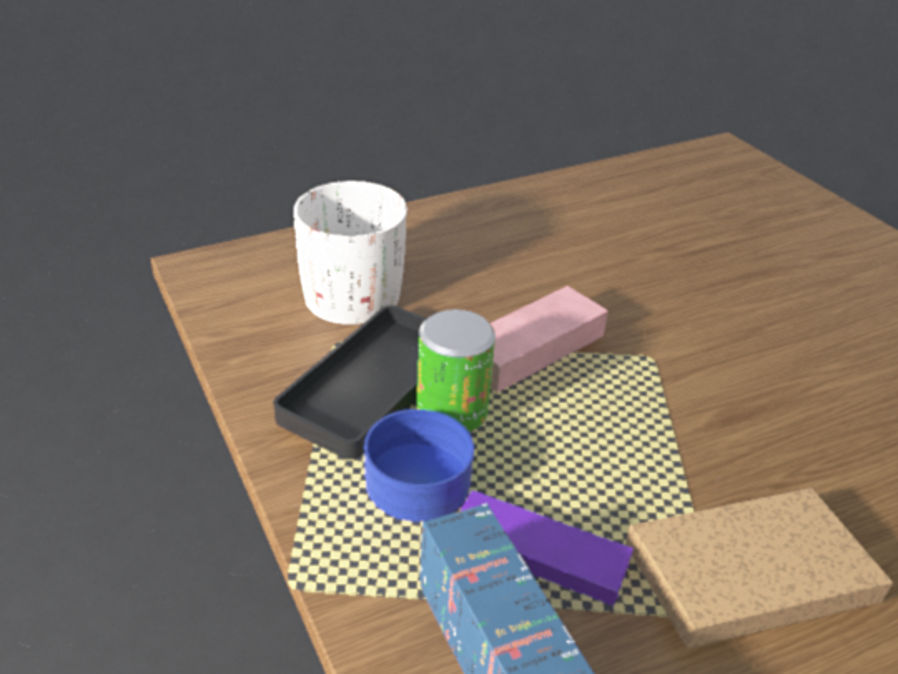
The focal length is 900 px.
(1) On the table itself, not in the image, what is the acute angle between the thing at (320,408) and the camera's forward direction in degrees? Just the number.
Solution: 29
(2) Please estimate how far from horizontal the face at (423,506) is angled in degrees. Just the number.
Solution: 89
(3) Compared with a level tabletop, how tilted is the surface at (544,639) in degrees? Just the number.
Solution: 0
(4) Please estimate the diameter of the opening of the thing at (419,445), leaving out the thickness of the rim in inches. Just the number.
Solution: 4
